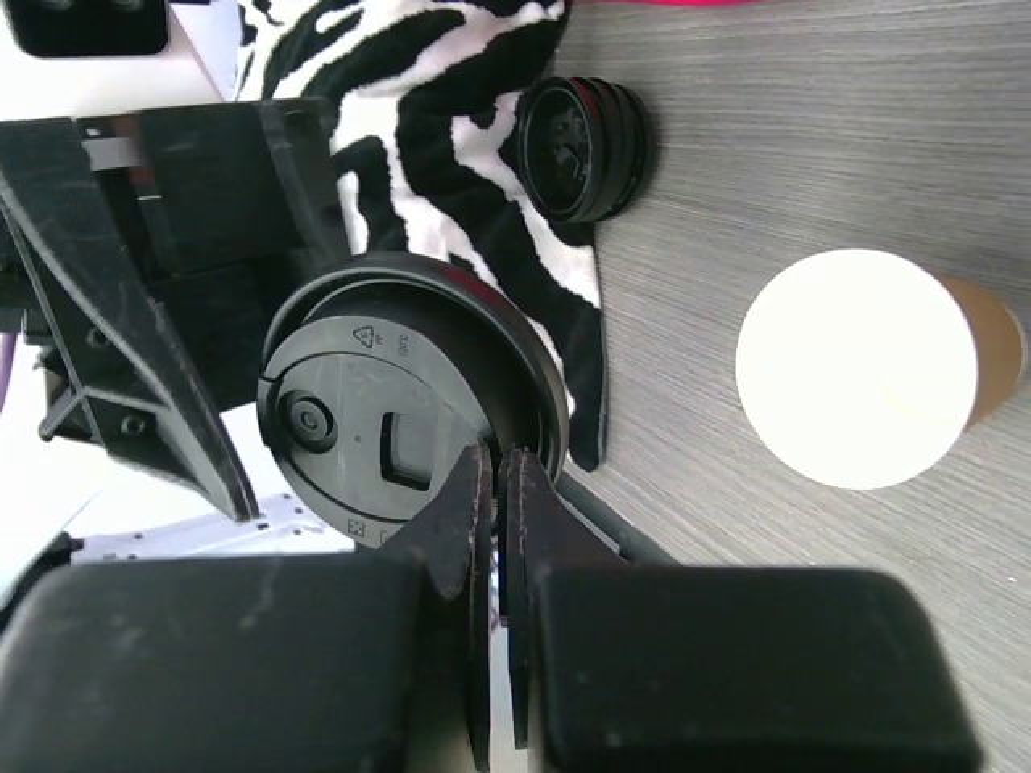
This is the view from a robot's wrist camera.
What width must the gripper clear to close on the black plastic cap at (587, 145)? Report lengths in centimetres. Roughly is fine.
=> Best guess: 9 cm.
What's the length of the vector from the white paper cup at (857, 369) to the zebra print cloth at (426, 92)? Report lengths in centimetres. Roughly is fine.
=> It's about 34 cm.
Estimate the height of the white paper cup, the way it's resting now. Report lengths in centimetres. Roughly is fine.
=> I'd say 9 cm.
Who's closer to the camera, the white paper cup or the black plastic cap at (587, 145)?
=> the white paper cup
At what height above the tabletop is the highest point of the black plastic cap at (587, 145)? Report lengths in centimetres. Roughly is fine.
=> It reaches 6 cm.
